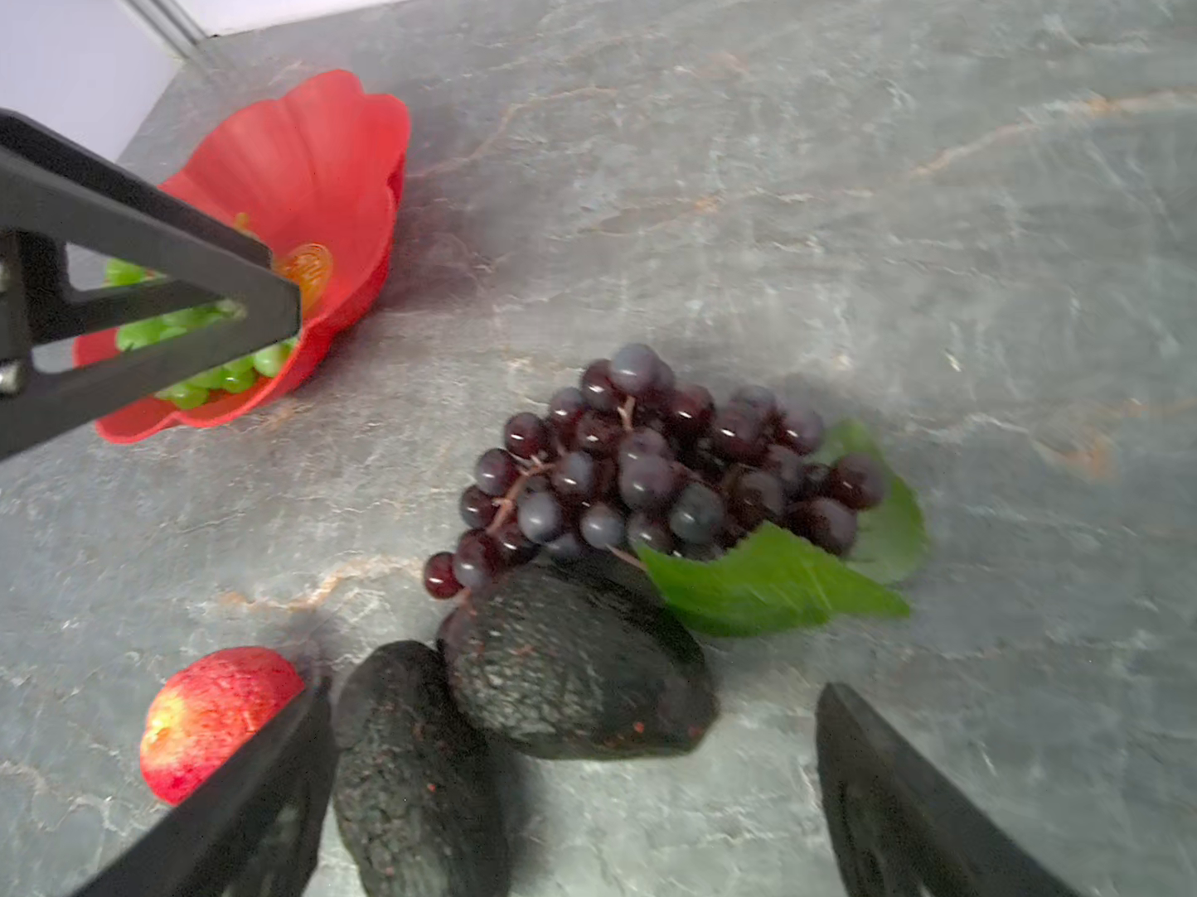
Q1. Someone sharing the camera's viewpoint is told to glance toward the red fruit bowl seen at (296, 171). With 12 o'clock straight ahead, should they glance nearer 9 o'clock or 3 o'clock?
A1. 9 o'clock.

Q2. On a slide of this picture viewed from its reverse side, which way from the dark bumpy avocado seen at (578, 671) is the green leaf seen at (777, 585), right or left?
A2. Left.

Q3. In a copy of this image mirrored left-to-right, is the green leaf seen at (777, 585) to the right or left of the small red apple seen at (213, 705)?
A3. Left.

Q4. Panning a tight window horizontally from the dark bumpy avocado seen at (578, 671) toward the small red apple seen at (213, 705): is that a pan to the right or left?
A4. Left.

